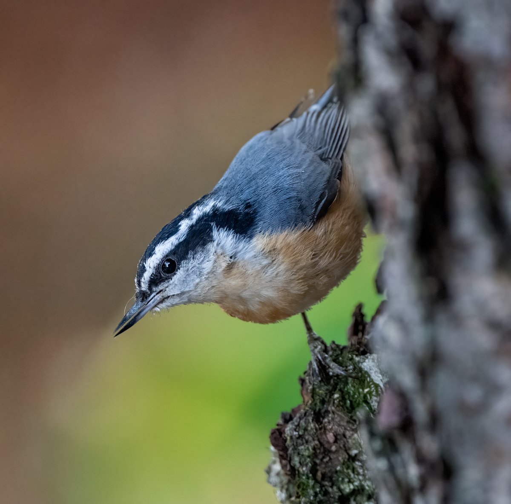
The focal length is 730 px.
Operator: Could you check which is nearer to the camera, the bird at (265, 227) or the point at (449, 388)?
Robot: The point at (449, 388)
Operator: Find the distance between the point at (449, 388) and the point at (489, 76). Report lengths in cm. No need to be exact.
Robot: 5 centimeters
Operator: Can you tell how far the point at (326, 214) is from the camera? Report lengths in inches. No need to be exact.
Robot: 8 inches
